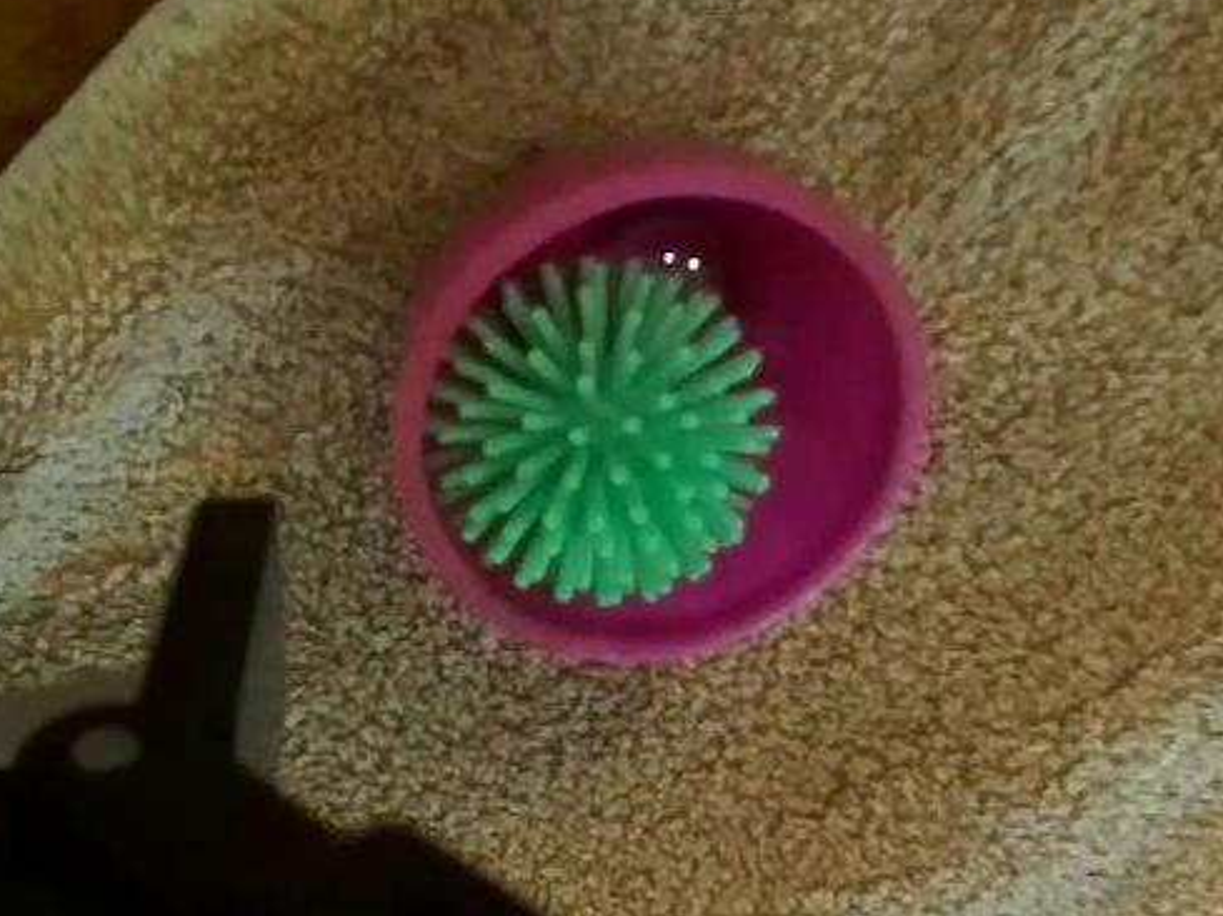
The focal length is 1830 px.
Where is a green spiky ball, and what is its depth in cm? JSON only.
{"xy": [596, 429], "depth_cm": 19.1}
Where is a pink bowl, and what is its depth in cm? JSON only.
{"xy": [676, 203], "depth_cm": 19.8}
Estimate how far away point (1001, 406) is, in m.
0.241
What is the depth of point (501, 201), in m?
0.206
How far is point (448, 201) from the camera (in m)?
0.217
